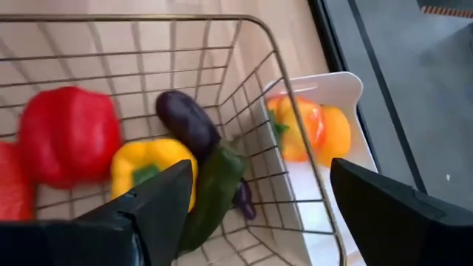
Going straight to the small red pepper at (69,142) from the purple eggplant at (242,198), does the wrist move toward the image's right or left side?
Left
If this photo were rotated 180 degrees, which would then sit nearer the bottom edge, the purple eggplant at (242,198) or the small red pepper at (69,142)?
The small red pepper
Which appears later when sweeping across the photo from right to left, the small red pepper at (69,142) or the purple eggplant at (242,198)?
The small red pepper
Ranked by vertical place in the image, with rank 1 nearest the top edge, which of the small red pepper at (69,142) or the purple eggplant at (242,198) has the lower-numbered rank?
The small red pepper
